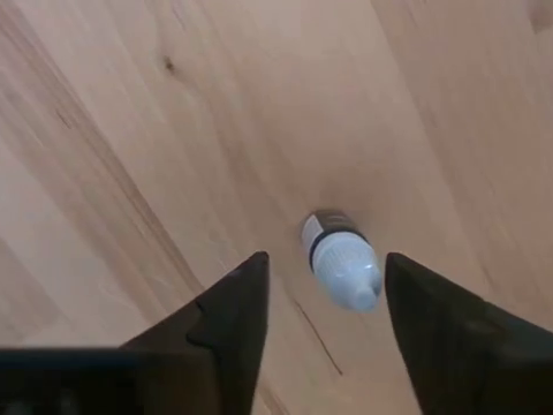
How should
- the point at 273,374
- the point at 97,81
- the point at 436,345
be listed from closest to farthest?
the point at 436,345 < the point at 97,81 < the point at 273,374

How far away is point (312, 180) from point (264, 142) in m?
0.02

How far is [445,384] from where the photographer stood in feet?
0.24

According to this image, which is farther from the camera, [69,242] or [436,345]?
[69,242]

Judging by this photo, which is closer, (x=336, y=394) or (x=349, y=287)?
(x=349, y=287)

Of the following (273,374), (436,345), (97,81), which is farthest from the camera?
(273,374)

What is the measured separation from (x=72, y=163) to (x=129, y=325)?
0.06 metres

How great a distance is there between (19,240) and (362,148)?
0.361 feet

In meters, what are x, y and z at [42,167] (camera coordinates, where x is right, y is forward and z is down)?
(-0.069, 0.114, -0.012)

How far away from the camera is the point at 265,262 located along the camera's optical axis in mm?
93

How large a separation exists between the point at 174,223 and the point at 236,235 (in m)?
0.02

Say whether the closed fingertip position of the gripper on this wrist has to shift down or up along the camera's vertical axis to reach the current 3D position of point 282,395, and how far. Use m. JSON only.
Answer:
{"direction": "down", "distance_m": 0.049}

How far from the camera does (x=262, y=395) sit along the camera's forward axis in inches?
5.22

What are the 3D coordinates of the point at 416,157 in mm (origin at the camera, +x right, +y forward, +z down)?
(45, 117, -16)

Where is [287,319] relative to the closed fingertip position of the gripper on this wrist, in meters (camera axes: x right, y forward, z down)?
(-0.014, 0.018, 0.019)

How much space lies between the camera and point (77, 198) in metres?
0.12

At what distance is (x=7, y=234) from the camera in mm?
118

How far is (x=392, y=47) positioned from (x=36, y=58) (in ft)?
0.34

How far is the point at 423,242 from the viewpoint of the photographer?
0.12 metres

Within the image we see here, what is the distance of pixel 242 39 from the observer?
0.358 feet

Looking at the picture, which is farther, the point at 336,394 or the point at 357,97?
the point at 336,394

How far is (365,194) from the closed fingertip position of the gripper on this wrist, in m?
0.03

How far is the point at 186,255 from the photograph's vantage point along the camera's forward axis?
0.400 feet

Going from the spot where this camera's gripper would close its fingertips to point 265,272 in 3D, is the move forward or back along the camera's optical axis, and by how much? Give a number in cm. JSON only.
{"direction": "back", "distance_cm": 2.1}

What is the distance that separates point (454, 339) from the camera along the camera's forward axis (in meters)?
0.07

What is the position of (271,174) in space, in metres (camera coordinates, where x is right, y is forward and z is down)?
(-0.001, 0.118, -0.010)
